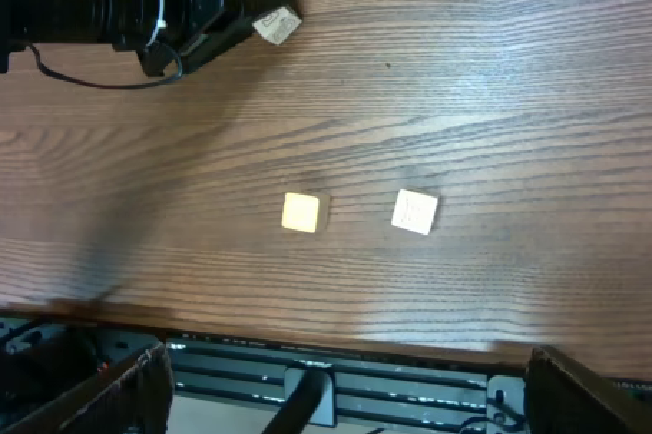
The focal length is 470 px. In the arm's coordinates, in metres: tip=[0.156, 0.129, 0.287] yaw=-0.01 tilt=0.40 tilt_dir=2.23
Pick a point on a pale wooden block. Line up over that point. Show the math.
Pale wooden block: at (307, 206)
Going straight down, the gripper lands at: (438, 204)
Error right in the image ≈ -0.106 m
Error up in the image ≈ -0.007 m
Image right, in the arm's axes = (cos(yaw), sin(yaw)) = (cos(-0.01), sin(-0.01)) = (1.000, -0.010)
Image up, in the arm's axes = (-sin(yaw), cos(yaw)) = (0.010, 1.000)
Move = error right · image right + error up · image up = -0.106 · (1.000, -0.010) + (-0.007) · (0.010, 1.000) = (-0.106, -0.006) m
Goal = tip + move = (0.156, 0.129) + (-0.106, -0.006) = (0.050, 0.123) m
Length of the move = √((-0.106)² + (-0.006)²) = 0.106 m
Already lined up (within 0.02 m)? 0.106 ≥ 0.02, so no
